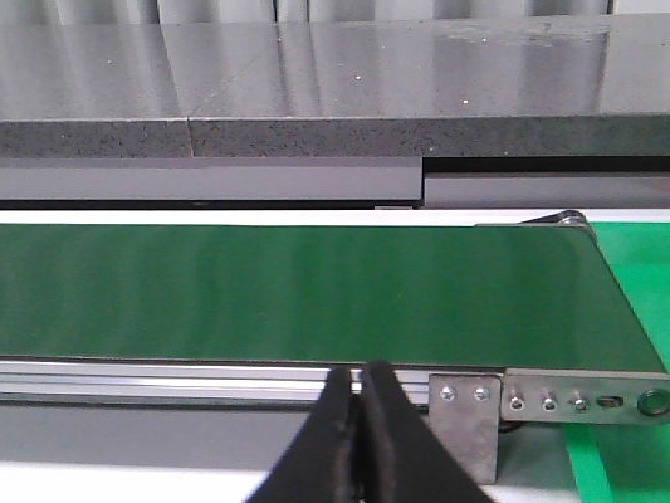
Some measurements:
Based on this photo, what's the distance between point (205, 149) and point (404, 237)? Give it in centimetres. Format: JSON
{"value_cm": 26.1}
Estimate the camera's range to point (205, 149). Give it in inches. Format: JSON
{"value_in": 23.1}
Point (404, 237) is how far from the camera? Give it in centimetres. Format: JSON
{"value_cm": 40.7}
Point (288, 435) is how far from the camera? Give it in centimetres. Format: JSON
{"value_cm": 35.4}
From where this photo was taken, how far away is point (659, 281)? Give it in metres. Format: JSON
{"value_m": 0.465}
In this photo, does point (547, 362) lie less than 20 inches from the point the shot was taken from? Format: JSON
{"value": true}
